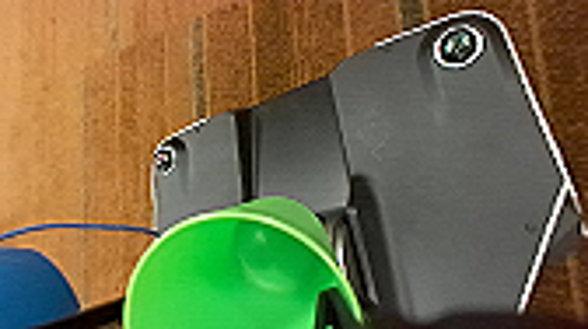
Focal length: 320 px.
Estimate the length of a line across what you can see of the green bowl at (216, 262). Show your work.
Real size ≈ 9.4 cm
Edges: (141, 262), (334, 262)
Apparent size = 334 − 141 = 193 px
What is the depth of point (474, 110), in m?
0.387
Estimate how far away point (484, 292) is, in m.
0.361
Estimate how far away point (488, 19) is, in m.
0.387
